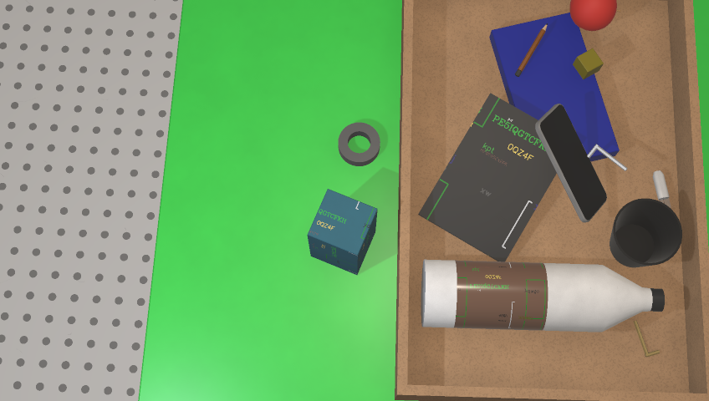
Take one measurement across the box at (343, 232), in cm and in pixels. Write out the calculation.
Actual size ≈ 7.9 cm
Endpoints: (314, 220), (369, 243)
Size in the image = sqrt((369 - 314)^2 + (243 - 220)^2) = 60 px
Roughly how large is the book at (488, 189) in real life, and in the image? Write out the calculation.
Actual size ≈ 19.5 cm
Endpoints: (460, 239), (532, 117)
Size in the image = sqrt((532 - 460)^2 + (239 - 117)^2) = 142 px
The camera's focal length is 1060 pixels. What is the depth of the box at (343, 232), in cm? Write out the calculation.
Depth = focal length * actual size / size in the image = 1060 * 7.9 / 60 = 139.6 cm
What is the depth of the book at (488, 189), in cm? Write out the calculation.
Depth = focal length * actual size / size in the image = 1060 * 19.5 / 142 = 145.6 cm
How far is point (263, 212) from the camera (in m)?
1.461
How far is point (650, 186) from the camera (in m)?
1.470
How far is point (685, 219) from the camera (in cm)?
143.3
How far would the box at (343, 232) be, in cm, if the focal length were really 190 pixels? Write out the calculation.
Depth = focal length * actual size / size in the image = 190 * 7.9 / 60 = 25.0 cm
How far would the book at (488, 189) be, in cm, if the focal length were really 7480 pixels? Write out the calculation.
Depth = focal length * actual size / size in the image = 7480 * 19.5 / 142 = 1027.2 cm
